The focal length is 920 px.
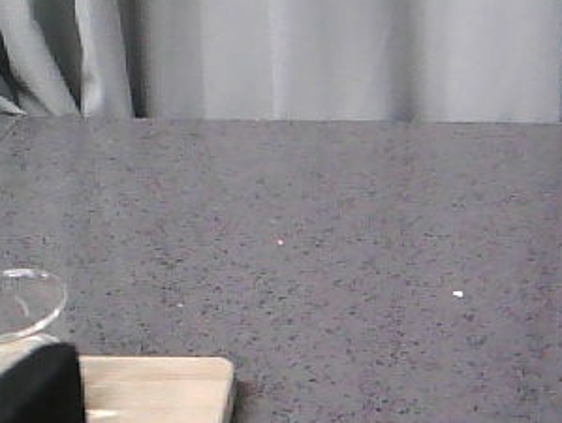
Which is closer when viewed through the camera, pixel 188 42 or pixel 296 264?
pixel 296 264

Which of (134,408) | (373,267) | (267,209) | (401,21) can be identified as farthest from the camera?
(401,21)

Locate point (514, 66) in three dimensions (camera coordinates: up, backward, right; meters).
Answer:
(0.112, -0.695, 0.180)

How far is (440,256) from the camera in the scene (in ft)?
1.787

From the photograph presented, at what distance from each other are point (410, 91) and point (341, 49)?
2.71 inches

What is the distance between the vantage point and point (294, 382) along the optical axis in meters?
0.452

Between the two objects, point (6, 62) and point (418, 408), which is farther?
point (6, 62)

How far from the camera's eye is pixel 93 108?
0.744m

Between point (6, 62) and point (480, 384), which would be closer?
point (480, 384)

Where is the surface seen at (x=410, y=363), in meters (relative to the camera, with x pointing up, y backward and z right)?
(-0.076, -0.460, 0.065)

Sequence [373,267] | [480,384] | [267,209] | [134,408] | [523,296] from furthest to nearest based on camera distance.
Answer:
1. [267,209]
2. [373,267]
3. [523,296]
4. [480,384]
5. [134,408]

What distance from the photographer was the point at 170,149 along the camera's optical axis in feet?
2.268

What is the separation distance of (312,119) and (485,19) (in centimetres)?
15.8

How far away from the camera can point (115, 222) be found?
599 millimetres

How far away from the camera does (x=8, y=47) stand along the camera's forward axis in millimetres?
728

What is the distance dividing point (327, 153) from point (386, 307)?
19.8 centimetres

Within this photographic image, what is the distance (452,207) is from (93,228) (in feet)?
0.750

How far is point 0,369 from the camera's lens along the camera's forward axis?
1.246 feet

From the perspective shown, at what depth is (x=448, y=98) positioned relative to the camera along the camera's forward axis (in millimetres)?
719

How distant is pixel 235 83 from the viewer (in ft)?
2.458

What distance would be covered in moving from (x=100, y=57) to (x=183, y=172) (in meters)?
0.127

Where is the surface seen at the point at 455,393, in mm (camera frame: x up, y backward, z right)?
(-87, -438, 83)

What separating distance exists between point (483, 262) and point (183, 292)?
0.573 feet
